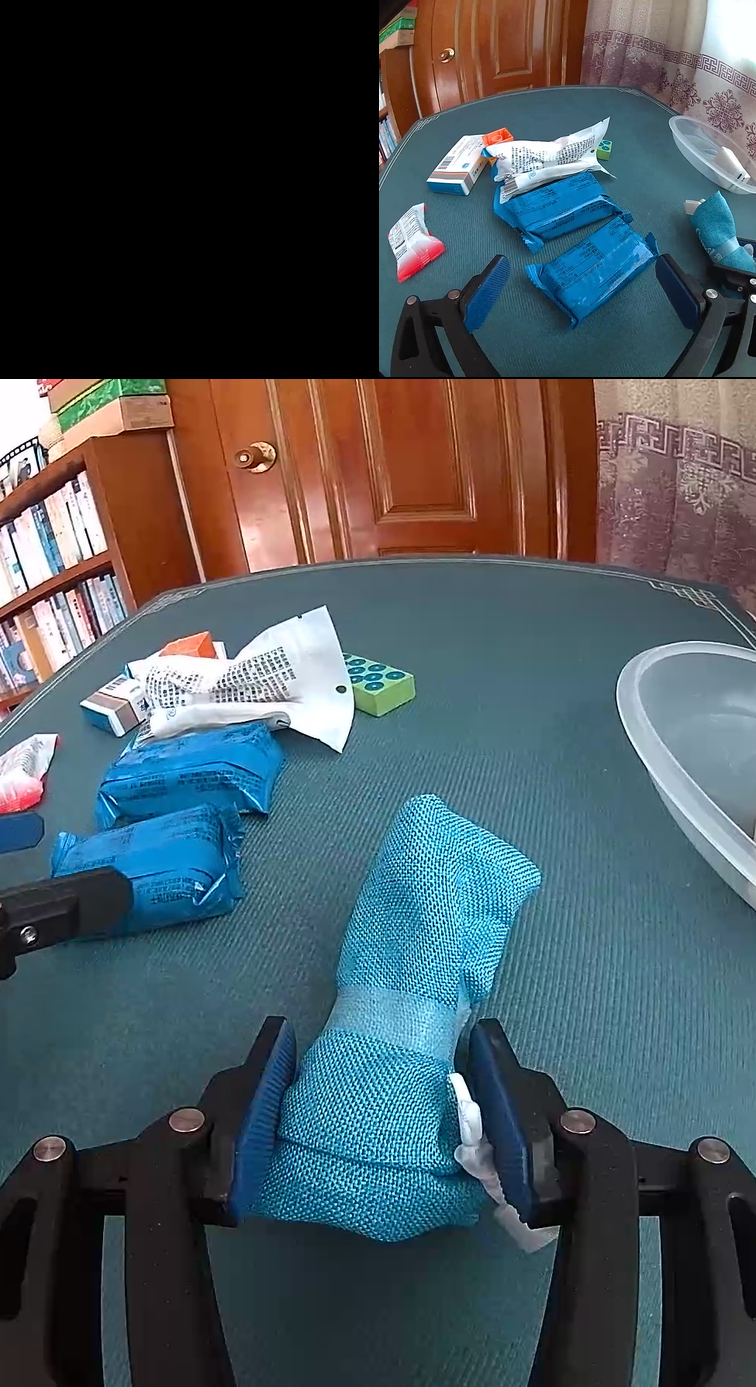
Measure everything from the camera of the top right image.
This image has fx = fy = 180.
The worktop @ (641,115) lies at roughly 35.6 cm from the camera.
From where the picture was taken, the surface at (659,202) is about 18.0 cm away.
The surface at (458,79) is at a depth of 60.3 cm.
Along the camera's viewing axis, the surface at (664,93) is 53.1 cm out.
